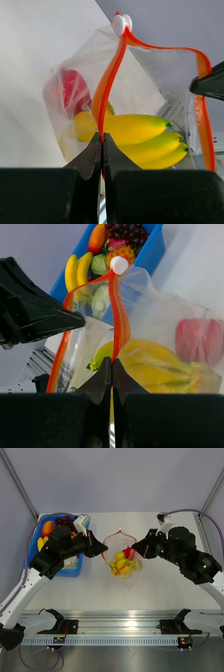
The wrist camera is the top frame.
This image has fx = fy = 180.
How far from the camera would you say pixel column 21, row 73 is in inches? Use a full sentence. The distance between the lens and pixel column 21, row 73 is 18.2 inches.
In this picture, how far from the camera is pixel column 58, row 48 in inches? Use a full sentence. The image puts pixel column 58, row 48 at a depth of 21.8 inches.
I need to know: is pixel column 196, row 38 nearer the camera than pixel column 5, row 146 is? No
